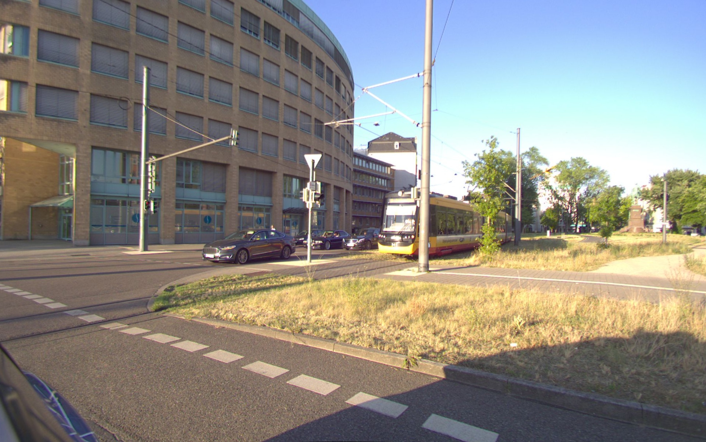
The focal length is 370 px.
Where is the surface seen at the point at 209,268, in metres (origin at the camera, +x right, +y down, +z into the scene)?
(-4.80, 1.64, 12.76)

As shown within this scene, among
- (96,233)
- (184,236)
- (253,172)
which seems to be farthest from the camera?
(253,172)

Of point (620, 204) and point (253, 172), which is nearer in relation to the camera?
point (620, 204)

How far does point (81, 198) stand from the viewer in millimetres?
24945

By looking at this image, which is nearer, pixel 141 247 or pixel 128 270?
pixel 128 270

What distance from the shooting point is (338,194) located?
51.9 m

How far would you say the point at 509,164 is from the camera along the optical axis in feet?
52.5

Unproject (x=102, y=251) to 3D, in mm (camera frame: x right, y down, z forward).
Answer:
(-15213, 1904, 22808)

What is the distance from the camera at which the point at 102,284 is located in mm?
8676

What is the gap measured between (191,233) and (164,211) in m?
3.00

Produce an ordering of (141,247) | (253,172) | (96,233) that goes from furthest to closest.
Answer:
(253,172)
(96,233)
(141,247)

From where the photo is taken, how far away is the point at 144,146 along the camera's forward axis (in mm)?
23597

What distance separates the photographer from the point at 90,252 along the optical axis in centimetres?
2196

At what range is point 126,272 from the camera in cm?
1138

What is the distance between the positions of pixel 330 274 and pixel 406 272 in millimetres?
2549

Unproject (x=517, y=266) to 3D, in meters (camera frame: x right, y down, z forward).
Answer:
(6.49, 1.73, 13.96)

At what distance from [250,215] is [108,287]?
27.0 m

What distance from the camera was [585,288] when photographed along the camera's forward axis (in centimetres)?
824

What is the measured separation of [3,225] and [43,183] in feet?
14.7

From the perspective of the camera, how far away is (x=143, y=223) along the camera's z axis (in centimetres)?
2348

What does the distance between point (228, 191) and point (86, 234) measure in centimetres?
1098

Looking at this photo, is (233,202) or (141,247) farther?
(233,202)

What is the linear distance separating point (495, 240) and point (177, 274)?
13.2m
